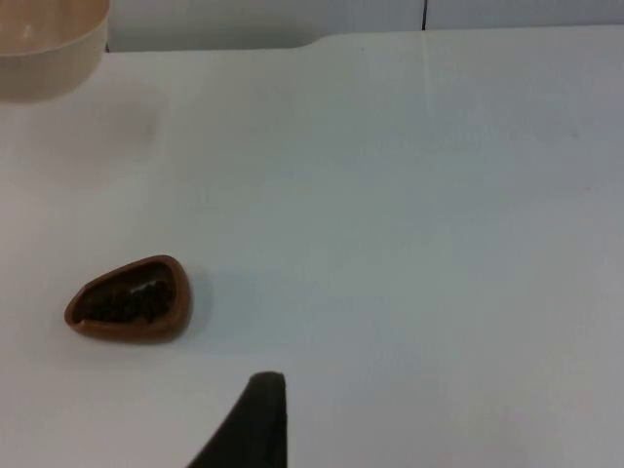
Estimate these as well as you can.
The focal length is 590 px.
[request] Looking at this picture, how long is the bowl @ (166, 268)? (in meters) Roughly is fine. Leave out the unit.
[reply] 0.09
